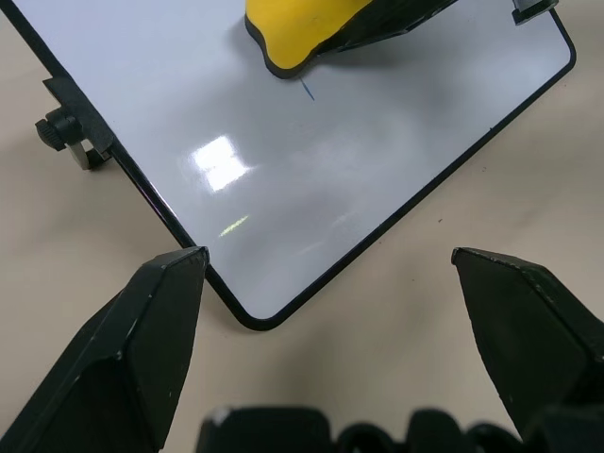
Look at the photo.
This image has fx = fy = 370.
<question>what is distance between the point at <159, 192> and the point at <290, 81>
(A) 14.0cm
(B) 4.4cm
(C) 2.5cm
(D) 7.9cm</question>
<answer>(D)</answer>
<question>Please report the distance between the lens and the eraser @ <307, 32>.
(A) 15.6cm
(B) 27.9cm</question>
<answer>(A)</answer>
<question>How far is the point at <132, 24> from where the picture was taken?
(A) 46.1cm
(B) 15.3cm
(C) 26.5cm</question>
<answer>(B)</answer>
<question>distance from the eraser @ <307, 32> to the point at <132, 24>?
(A) 13.1cm
(B) 42.6cm
(C) 23.6cm
(D) 7.3cm</question>
<answer>(D)</answer>
<question>How far away from the viewer does the stroke @ <309, 90> sit?
(A) 62.5cm
(B) 17.7cm
(C) 41.0cm
(D) 26.9cm</question>
<answer>(B)</answer>
